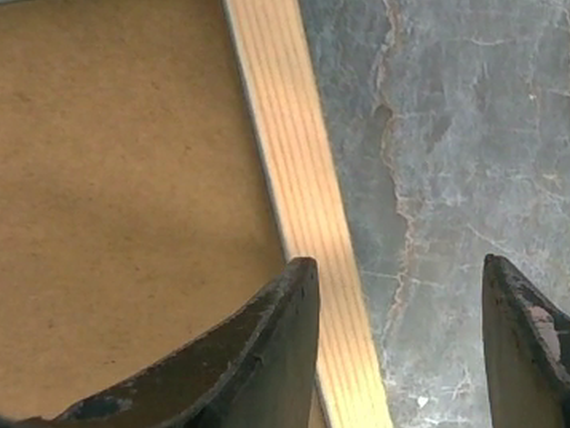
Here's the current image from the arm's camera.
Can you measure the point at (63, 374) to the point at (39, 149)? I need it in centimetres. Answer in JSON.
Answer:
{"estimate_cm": 5.2}
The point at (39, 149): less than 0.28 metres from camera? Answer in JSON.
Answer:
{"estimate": true}
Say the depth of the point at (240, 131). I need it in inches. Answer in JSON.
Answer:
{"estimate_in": 6.6}
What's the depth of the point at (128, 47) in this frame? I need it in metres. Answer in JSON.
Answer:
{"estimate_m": 0.162}
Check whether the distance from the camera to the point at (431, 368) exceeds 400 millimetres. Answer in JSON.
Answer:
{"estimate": false}
